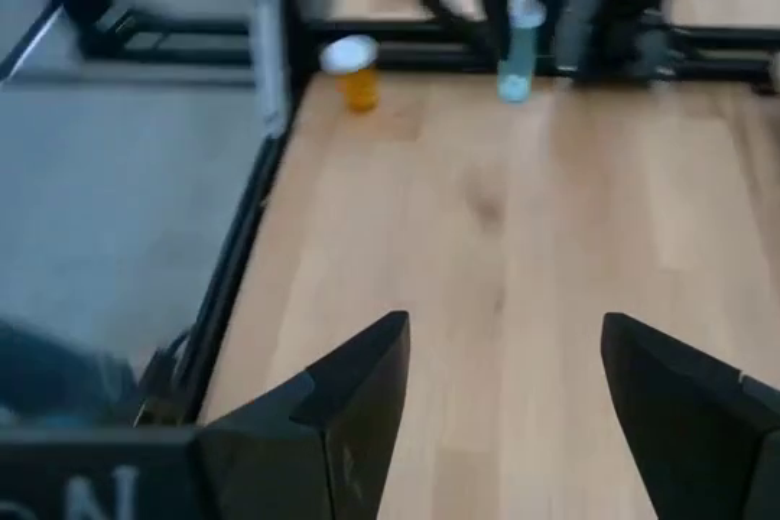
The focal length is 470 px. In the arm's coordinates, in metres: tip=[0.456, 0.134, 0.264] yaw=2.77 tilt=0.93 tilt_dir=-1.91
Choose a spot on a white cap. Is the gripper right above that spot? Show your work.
White cap: pixel (348, 55)
Going straight down, the gripper lands at: (494, 483)
Offset right in the picture ≈ -0.134 m
Offset up in the picture ≈ 0.383 m
Picture right, in the arm's axes = (cos(yaw), sin(yaw)) = (cos(2.77), sin(2.77)) = (-0.932, 0.363)
Picture up, in the arm's axes = (-sin(yaw), cos(yaw)) = (-0.363, -0.932)
Move = offset right · picture right + offset up · picture up = -0.134 · (-0.932, 0.363) + 0.383 · (-0.363, -0.932) = (-0.014, -0.406) m
New position = tip + move = (0.456, 0.134) + (-0.014, -0.406) = (0.442, -0.272) m
Length of the move = √((-0.014)² + (-0.406)²) = 0.406 m
Lined up (within 0.02 m)? 0.406 ≥ 0.02, so no
